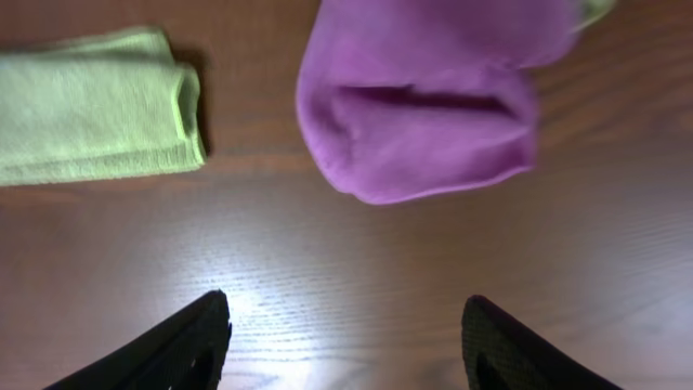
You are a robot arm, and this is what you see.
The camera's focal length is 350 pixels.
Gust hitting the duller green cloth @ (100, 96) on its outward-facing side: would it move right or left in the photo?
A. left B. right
B.

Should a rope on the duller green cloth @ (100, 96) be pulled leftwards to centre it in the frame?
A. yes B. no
B.

